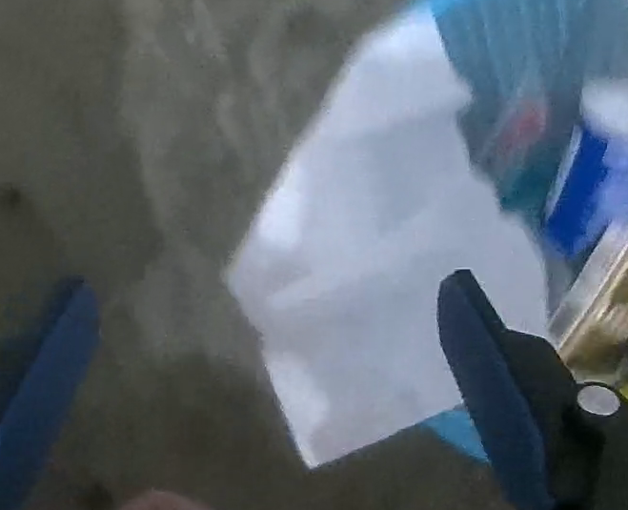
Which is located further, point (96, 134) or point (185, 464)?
point (96, 134)

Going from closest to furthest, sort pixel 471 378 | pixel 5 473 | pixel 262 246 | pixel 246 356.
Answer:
pixel 5 473 → pixel 471 378 → pixel 262 246 → pixel 246 356

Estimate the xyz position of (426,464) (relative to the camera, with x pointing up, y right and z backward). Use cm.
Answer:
(-15.8, 8.4, -41.9)

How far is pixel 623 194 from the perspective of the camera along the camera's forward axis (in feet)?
0.838

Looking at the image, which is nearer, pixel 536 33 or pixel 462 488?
pixel 536 33

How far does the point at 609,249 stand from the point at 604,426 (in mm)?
196

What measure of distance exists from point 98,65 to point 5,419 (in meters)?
0.677

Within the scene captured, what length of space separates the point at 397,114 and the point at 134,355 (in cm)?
36.5

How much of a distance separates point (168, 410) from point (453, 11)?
39.5 centimetres

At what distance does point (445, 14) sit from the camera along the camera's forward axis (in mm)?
279

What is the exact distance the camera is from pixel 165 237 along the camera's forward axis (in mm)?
554

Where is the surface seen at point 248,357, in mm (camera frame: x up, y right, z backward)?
(-87, -54, -495)

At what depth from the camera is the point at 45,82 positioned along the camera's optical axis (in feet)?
2.261

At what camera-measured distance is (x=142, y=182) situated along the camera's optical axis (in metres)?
0.581

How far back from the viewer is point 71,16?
0.716 meters

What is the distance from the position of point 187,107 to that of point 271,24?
0.124 m

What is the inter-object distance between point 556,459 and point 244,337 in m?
0.438

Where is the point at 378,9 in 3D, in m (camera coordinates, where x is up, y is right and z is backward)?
(0.237, 0.067, -0.543)

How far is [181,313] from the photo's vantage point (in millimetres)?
526

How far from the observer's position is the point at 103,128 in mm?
623

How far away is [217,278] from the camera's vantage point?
1.721 ft

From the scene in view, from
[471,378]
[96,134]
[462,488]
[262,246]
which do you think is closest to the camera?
[471,378]

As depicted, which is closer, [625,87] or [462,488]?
[625,87]
